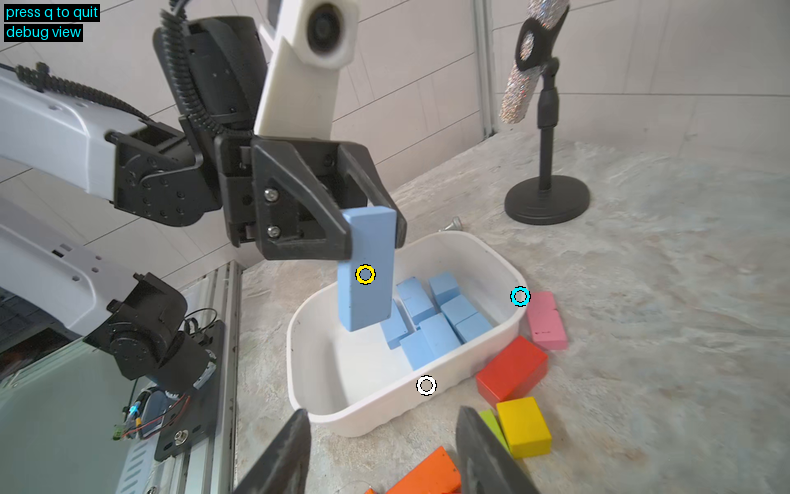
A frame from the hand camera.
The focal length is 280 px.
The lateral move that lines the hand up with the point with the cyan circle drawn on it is 12.7 cm right.
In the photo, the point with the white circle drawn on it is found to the right of the gripper.
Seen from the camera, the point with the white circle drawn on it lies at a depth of 25.1 cm.
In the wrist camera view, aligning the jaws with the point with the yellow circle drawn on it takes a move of 1.1 cm left and 1.5 cm up.
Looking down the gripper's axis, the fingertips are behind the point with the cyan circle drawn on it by 15.8 cm.
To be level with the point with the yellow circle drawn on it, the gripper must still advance 6.8 cm.
